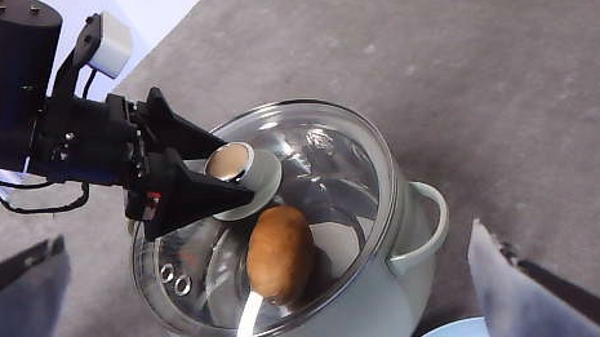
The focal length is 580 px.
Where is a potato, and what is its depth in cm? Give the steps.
Position in the image: (280, 251)
Endpoints: (274, 303), (287, 205)
Apparent size = sqrt((287 - 274)**2 + (303 - 205)**2) = 99 px
Real size ~ 8.7 cm
Distance from the camera = focal length * real size / apparent size = 580 * 8.7 / 99 = 51.0 cm
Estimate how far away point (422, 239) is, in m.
0.454
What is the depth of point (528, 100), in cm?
61.3
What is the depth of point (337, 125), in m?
0.521
